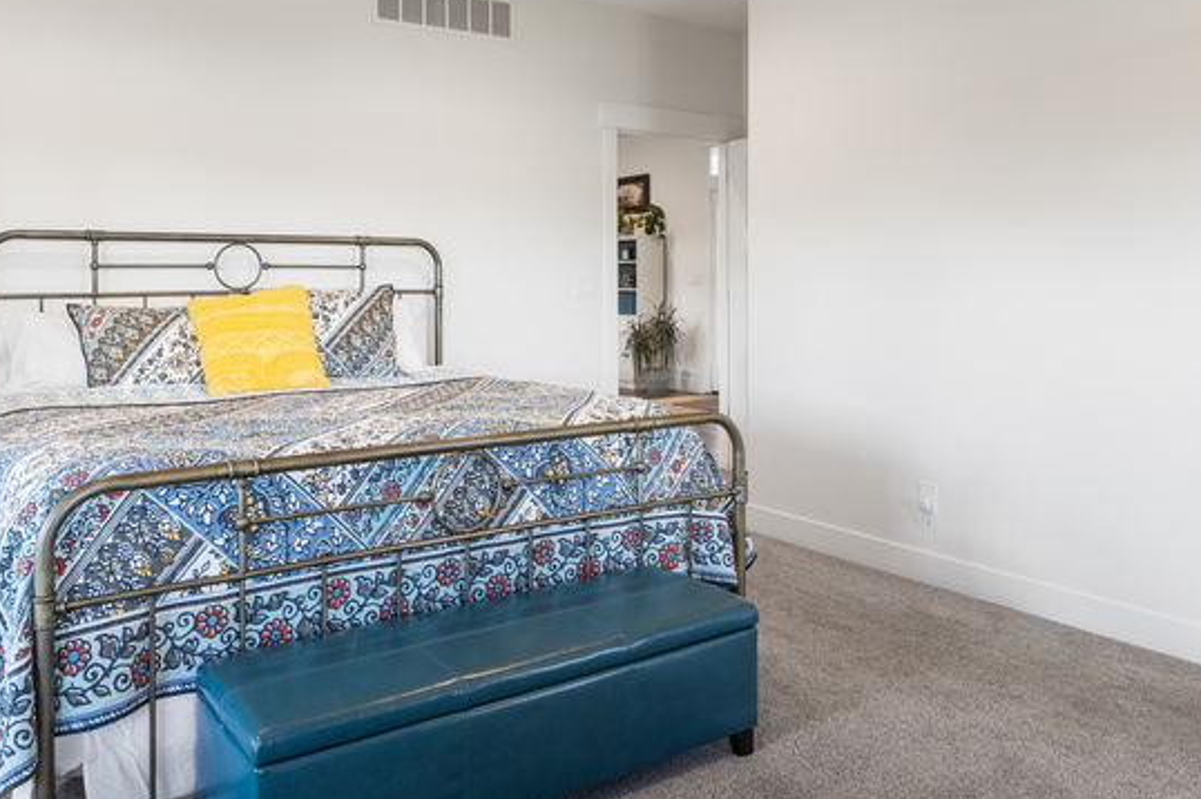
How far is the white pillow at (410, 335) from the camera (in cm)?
447.3
